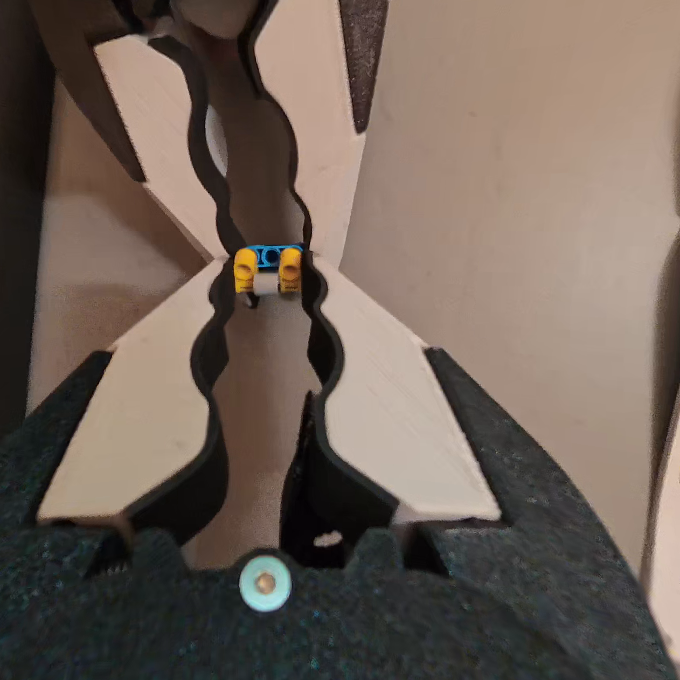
what depth is the spot at x=517, y=408 at
Answer in cm. Number only.
=> 21.2
Check: the spot at x=102, y=296 nearer than 11 cm to camera? Write 1 for yes and 0 for no.
=> 0
How far are the spot at x=559, y=14 and the spot at x=619, y=44 from each other in cm? Number only.
=> 2.7
